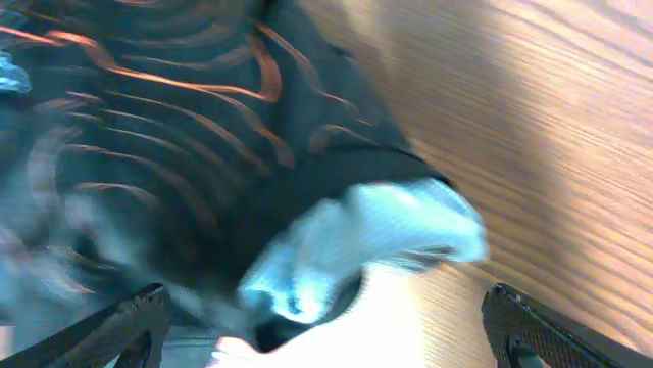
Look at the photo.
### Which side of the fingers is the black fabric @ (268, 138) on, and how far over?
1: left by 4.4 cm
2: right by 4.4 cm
1: left by 4.4 cm

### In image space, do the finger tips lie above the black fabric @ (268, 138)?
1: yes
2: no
2: no

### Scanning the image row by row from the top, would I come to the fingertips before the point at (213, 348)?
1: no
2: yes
2: yes

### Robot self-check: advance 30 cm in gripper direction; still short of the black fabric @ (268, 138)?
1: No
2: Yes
1: No

